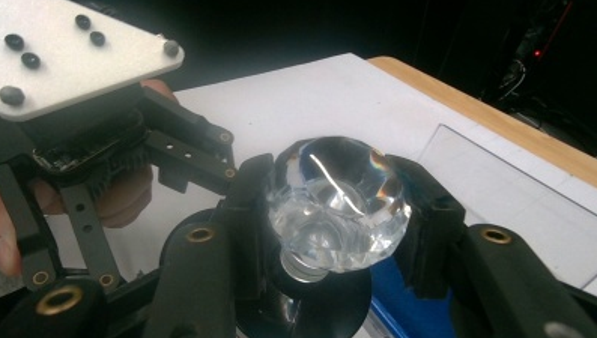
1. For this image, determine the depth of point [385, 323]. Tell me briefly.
Seen from the camera, point [385, 323] lies at a depth of 215 mm.
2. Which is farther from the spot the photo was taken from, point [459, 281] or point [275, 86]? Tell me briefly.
Out of point [459, 281] and point [275, 86], the one further from the camera is point [275, 86].
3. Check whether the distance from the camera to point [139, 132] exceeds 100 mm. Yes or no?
yes
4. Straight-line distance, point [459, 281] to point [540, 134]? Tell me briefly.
The distance from point [459, 281] to point [540, 134] is 500 mm.
